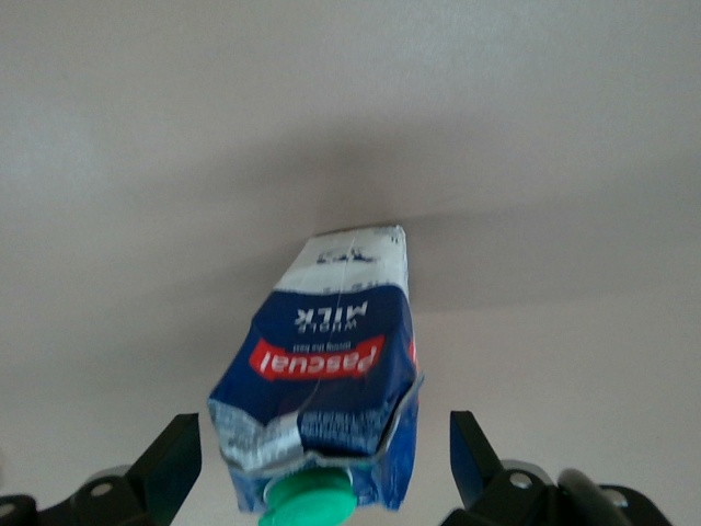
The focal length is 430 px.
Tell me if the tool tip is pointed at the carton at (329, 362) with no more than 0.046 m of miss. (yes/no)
Yes

